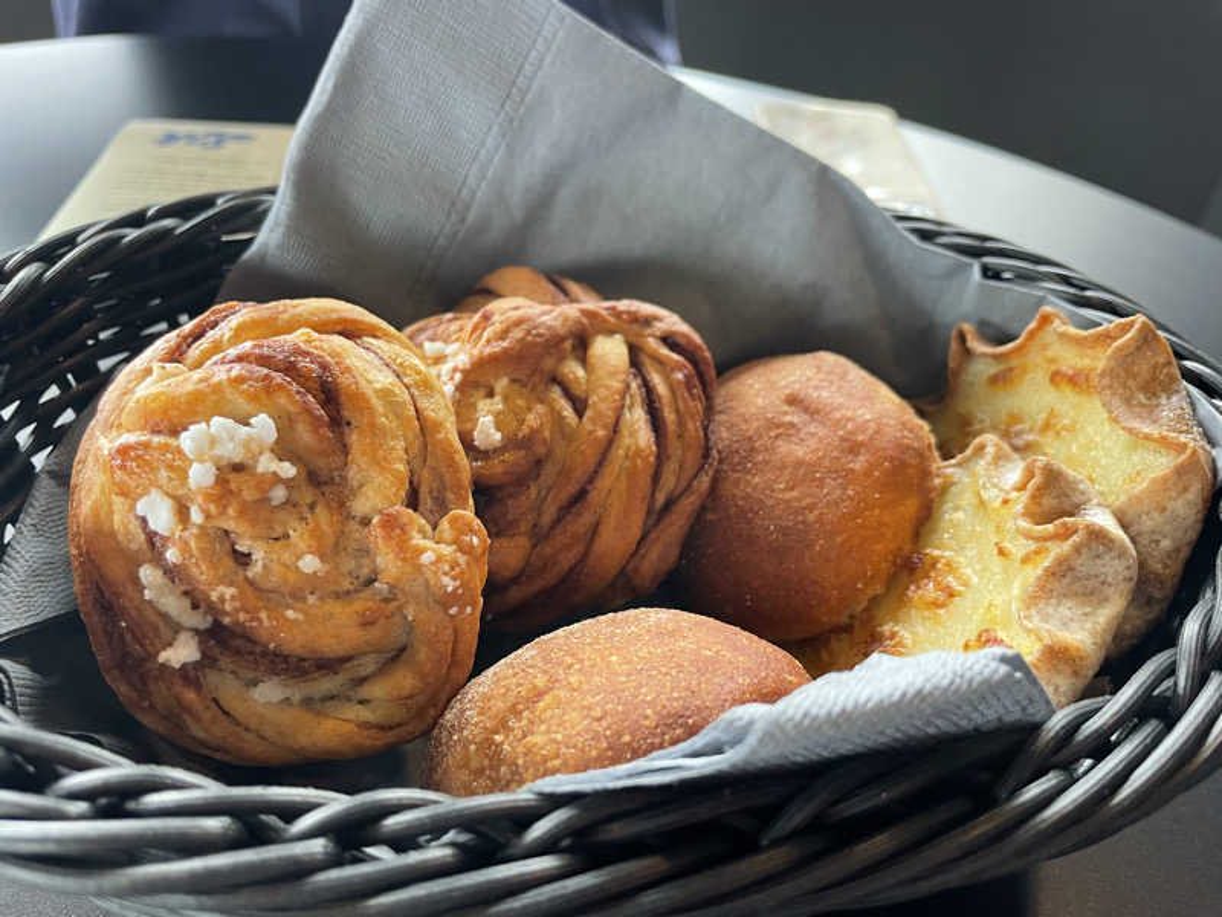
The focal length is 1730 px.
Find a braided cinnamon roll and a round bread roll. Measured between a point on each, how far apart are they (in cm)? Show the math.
Braided cinnamon roll: at (280, 534), depth ≈ 34.9 cm
Round bread roll: at (599, 697), depth ≈ 34.1 cm
Gap across the image ≈ 7.2 cm
Depth gap = 34.9 - 34.1 = 0.8 cm
Total distance = √(gap across the image² + depth gap²) = √(7.2² + 0.8²) = 7.2 cm
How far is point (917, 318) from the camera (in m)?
0.477
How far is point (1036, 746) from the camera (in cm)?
31.4
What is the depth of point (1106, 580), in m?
0.378
